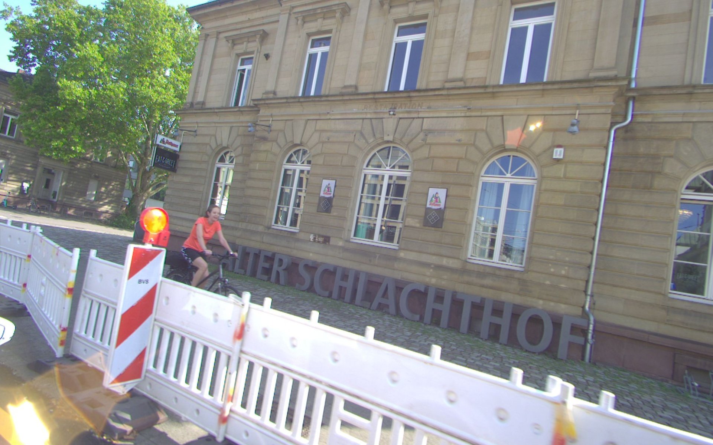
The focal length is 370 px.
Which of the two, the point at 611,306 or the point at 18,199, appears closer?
the point at 611,306

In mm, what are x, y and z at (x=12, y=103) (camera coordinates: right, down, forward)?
(-29543, -10618, 31334)

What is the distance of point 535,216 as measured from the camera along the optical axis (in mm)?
8399

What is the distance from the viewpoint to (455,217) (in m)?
9.24

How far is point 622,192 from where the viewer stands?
8.05 meters

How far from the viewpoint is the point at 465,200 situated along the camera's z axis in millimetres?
9146

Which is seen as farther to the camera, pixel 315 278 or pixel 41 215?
pixel 41 215

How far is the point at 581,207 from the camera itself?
7.97 m

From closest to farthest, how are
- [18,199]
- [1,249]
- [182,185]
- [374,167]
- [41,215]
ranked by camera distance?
[1,249]
[374,167]
[182,185]
[41,215]
[18,199]

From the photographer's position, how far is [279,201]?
41.3 feet

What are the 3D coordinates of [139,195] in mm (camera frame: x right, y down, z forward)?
(-21203, -3414, 35537)

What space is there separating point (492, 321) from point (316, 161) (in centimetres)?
682

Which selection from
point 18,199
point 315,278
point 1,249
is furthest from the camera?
point 18,199

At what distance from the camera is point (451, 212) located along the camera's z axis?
9294 mm

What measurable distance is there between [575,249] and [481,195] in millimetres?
2544

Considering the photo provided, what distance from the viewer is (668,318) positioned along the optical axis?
7.42 metres

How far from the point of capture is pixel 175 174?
15746 millimetres

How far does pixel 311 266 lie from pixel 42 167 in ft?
120

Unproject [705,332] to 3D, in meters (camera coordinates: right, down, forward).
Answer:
(6.78, 1.89, 7.15)

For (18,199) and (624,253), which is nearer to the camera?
(624,253)

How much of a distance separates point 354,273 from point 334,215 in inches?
78.9

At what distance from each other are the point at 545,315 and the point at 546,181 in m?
2.91

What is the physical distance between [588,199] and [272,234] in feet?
29.1
